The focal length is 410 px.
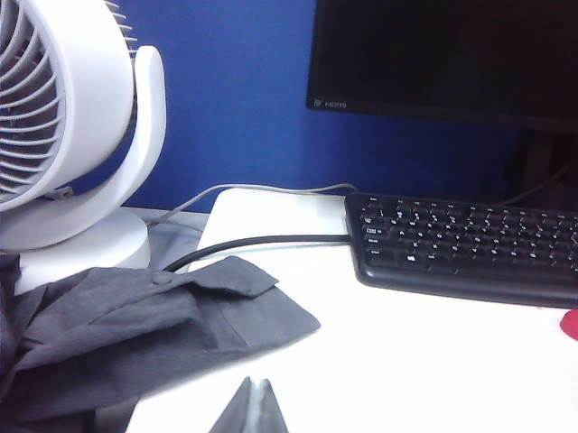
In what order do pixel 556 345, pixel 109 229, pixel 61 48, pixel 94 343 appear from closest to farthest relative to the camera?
1. pixel 94 343
2. pixel 61 48
3. pixel 556 345
4. pixel 109 229

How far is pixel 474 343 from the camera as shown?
297mm

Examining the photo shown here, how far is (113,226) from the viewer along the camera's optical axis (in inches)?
15.00

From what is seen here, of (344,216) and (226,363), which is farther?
(344,216)

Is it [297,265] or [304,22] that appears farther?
[304,22]

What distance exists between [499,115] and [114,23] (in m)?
0.349

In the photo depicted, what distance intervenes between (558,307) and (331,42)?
0.300 m

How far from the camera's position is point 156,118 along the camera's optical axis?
1.143ft

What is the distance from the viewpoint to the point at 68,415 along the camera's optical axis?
196mm

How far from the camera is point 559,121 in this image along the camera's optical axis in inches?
15.97

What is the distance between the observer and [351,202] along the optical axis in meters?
0.434

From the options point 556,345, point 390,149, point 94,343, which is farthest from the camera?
point 390,149

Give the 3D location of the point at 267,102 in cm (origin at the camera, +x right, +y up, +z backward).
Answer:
(-3.6, 14.4, -51.0)

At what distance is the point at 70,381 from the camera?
7.80 inches

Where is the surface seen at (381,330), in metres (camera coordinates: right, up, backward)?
(0.062, -0.082, -0.298)

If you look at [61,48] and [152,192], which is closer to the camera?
[61,48]

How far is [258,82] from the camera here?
499 millimetres

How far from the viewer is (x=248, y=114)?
516 millimetres

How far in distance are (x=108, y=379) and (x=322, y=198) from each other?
1.177ft

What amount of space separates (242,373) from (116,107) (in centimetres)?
20.9

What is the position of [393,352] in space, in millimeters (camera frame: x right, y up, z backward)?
(66, -92, -280)

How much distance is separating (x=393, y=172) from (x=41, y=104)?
424 millimetres

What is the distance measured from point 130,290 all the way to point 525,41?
385 mm
